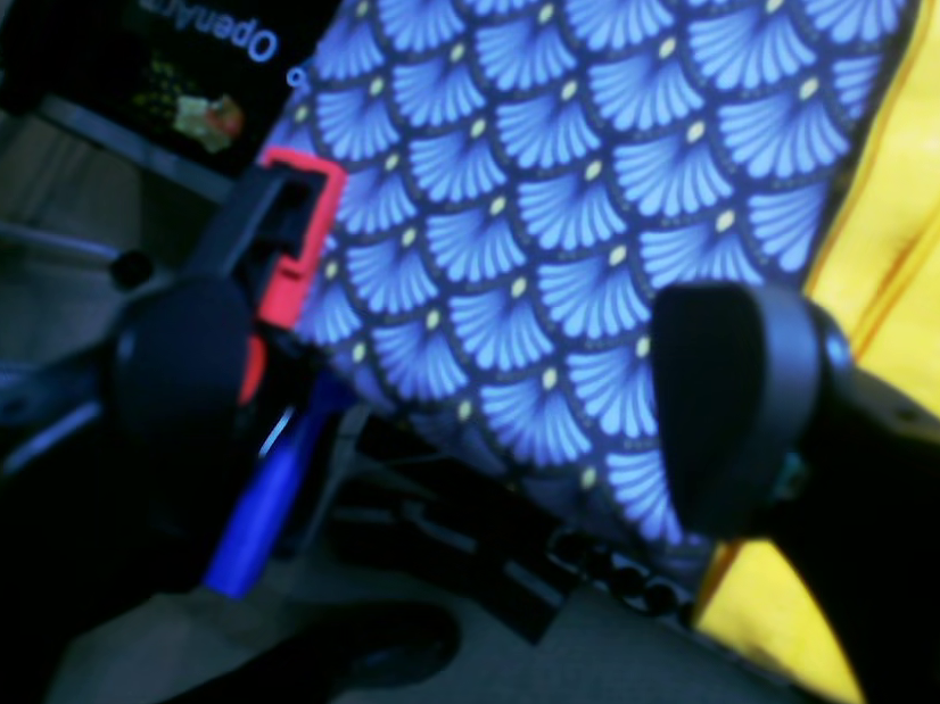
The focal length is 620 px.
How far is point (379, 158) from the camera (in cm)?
19.9
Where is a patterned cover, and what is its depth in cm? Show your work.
Position in the image: (590, 104)
Edge pixels: (312, 70), (809, 261)
Apparent span = sqrt((809 - 312)^2 + (261 - 70)^2) = 532 px
True span ≈ 16.4 cm
Distance = focal length * true span / apparent span = 620 * 16.4 / 532 = 19.1 cm
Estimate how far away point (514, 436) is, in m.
0.174
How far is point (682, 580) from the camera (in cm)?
16.3
